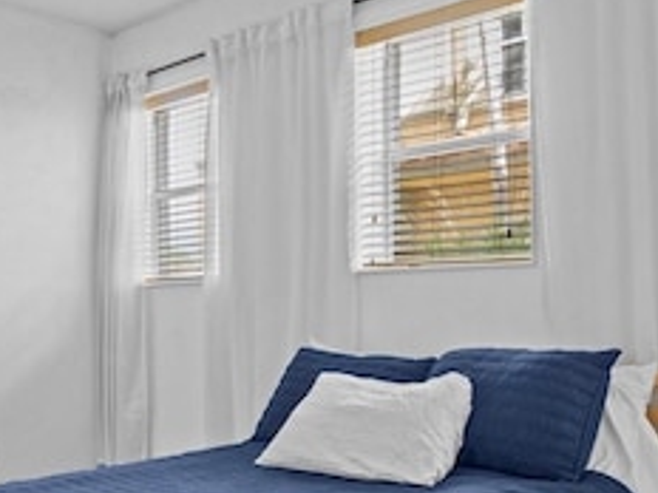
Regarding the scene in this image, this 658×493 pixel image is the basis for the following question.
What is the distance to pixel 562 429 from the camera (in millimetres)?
2423

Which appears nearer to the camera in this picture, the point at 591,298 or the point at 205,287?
the point at 591,298

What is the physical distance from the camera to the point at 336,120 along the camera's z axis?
11.9ft

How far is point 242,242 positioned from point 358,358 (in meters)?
1.07

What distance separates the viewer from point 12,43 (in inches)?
171

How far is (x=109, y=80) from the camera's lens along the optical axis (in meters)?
4.73

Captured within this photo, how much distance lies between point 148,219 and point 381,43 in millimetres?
1649

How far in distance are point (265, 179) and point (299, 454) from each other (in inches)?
63.5

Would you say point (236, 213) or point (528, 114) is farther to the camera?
point (236, 213)

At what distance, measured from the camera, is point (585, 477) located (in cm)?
241

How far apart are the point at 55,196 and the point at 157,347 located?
3.09 ft

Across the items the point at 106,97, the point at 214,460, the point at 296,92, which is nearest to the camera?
the point at 214,460

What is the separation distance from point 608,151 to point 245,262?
1.68 metres

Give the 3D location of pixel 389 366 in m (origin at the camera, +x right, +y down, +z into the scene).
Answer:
(0.20, 0.42, 2.97)

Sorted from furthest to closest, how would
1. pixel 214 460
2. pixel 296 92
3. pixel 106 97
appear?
pixel 106 97 → pixel 296 92 → pixel 214 460

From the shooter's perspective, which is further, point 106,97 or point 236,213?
point 106,97

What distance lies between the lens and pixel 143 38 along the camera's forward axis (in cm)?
462

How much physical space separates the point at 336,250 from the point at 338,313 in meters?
0.25

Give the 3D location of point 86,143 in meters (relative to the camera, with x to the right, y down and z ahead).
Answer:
(-1.30, -0.54, 4.66)

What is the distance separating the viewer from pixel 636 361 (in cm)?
277

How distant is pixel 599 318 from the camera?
2858 mm

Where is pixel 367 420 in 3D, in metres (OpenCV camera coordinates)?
(0.11, 0.52, 2.54)

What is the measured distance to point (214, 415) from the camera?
3.96 metres
